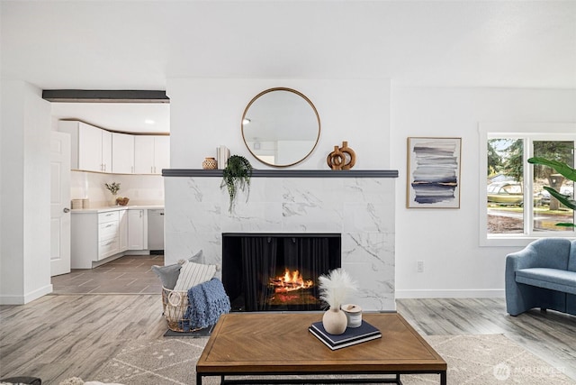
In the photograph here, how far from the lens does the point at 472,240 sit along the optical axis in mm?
3936

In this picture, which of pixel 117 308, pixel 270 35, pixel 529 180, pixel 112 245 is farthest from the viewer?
pixel 112 245

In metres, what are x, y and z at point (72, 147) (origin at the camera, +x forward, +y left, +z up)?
(5.46, 3.48, 0.73)

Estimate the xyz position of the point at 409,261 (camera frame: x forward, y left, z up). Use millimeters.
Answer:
(3898, -1394, -798)

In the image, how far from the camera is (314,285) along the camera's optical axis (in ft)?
11.1

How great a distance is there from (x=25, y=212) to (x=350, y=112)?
370 centimetres

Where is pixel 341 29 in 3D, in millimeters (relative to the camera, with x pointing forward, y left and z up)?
(2469, -390, 1188)

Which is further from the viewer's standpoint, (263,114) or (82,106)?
(82,106)

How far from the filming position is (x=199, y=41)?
2.68 m

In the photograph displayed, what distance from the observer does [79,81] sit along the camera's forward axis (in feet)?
12.0

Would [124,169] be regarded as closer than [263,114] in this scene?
No

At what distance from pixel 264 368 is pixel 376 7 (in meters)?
2.20

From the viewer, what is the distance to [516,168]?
4156mm

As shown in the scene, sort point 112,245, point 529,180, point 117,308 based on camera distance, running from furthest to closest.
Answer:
point 112,245, point 529,180, point 117,308

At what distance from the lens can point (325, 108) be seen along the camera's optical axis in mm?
3572

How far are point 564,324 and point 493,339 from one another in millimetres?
904

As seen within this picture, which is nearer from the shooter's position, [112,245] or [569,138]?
[569,138]

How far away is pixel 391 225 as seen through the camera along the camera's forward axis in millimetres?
3471

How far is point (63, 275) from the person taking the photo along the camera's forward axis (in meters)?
4.83

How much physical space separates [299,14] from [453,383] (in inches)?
101

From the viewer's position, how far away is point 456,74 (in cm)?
344

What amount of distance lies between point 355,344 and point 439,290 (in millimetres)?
2594

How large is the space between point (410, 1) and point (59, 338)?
3.62 metres
